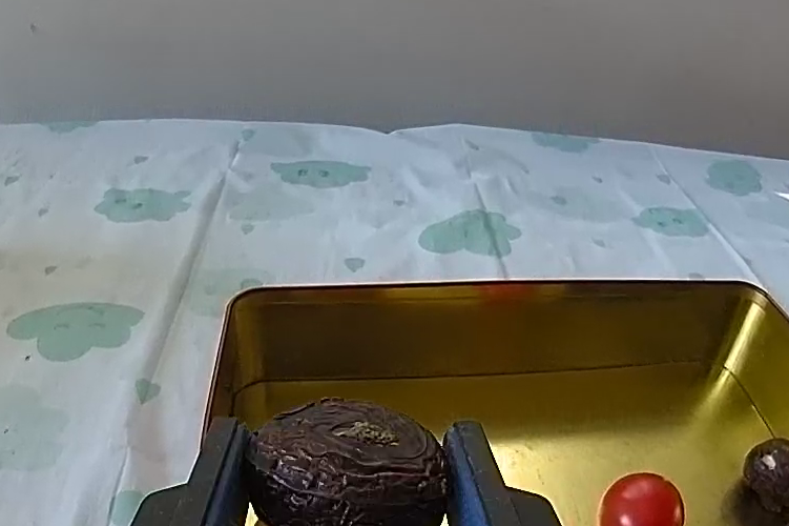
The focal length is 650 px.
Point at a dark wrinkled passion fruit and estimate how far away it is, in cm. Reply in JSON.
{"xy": [349, 478], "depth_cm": 10.2}
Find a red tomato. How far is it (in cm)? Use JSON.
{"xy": [641, 517], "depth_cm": 18.3}
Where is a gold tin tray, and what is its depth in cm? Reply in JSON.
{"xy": [588, 383], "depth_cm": 26.8}
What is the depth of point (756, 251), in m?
0.372
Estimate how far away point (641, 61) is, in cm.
58.2
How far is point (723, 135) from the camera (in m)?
0.613
